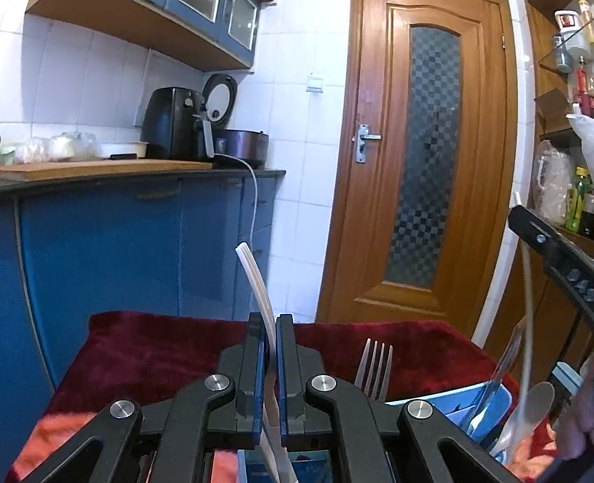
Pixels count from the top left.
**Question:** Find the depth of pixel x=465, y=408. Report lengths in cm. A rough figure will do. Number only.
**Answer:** 18

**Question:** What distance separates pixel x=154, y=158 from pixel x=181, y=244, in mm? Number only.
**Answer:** 379

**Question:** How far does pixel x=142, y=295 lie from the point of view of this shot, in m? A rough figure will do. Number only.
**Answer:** 0.69

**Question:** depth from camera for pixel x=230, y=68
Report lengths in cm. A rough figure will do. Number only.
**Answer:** 139

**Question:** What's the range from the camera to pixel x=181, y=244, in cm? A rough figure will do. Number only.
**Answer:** 82

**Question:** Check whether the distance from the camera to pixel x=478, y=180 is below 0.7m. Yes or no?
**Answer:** No.

